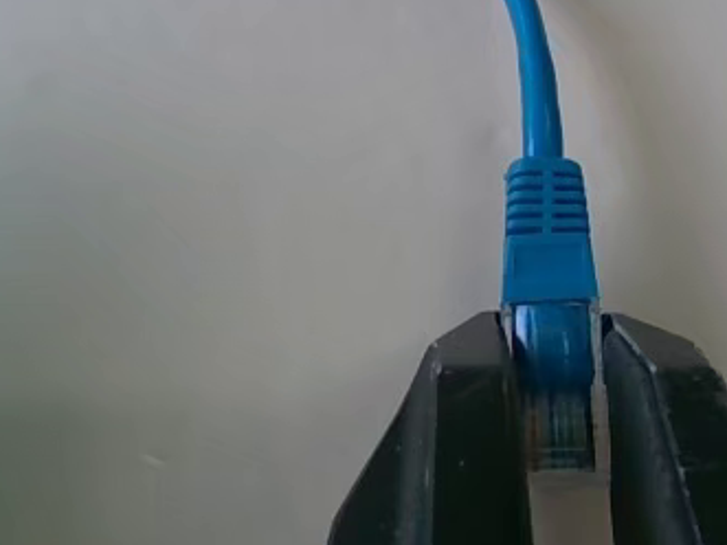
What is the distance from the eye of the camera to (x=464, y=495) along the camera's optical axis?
0.067 meters

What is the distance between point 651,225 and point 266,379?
0.056m

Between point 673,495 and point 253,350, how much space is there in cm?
5.9

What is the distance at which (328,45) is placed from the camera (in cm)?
13.2

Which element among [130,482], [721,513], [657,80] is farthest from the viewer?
[657,80]

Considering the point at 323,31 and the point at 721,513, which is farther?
the point at 323,31

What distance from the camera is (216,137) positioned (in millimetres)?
125

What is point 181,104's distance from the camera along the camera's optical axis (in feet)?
0.421

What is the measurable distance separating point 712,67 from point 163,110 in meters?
0.084

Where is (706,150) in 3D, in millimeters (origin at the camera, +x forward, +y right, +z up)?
(124, 51, 18)

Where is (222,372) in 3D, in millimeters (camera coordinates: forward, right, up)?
(108, -17, -12)

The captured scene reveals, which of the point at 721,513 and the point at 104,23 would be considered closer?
the point at 721,513

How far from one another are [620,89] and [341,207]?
4.7cm

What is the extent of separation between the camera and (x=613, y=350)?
3.38 inches

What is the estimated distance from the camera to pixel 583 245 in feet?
0.317

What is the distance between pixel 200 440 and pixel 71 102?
0.056 metres

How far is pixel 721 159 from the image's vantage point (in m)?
0.123

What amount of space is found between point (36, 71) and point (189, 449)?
0.209 ft

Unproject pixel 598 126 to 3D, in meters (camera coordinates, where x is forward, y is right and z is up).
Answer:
(0.125, 0.035, 0.022)

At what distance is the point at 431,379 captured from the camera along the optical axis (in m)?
0.079

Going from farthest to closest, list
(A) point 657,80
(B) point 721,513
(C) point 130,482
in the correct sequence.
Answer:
(A) point 657,80, (C) point 130,482, (B) point 721,513

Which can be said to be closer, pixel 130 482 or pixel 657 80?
pixel 130 482

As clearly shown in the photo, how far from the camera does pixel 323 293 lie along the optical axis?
4.46 inches
